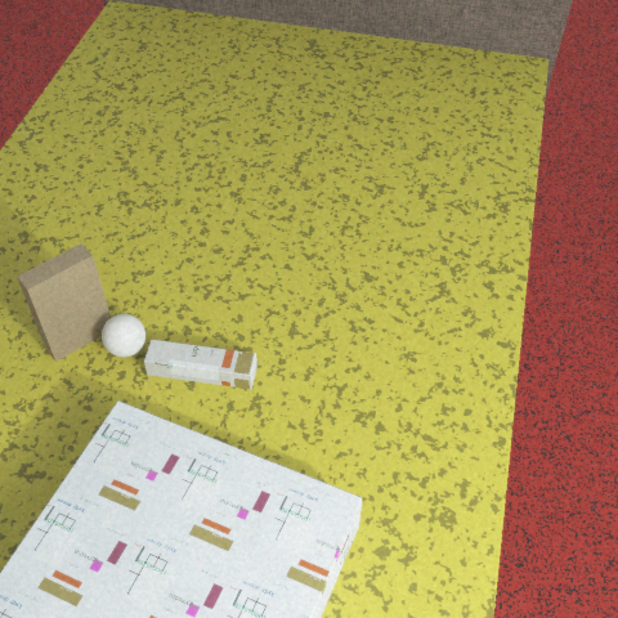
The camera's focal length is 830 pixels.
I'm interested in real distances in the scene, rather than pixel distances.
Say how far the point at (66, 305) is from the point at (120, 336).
6.3 cm.
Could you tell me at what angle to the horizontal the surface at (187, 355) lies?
0°.
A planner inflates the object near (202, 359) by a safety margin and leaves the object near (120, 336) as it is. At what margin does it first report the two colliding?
0.9 cm.
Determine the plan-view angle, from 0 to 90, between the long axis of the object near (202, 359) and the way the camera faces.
82°.
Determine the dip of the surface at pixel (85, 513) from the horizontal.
0°.
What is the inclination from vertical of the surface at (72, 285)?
0°.
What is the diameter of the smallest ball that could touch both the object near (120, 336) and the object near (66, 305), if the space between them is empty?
0.9 cm.
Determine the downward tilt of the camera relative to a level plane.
51°.
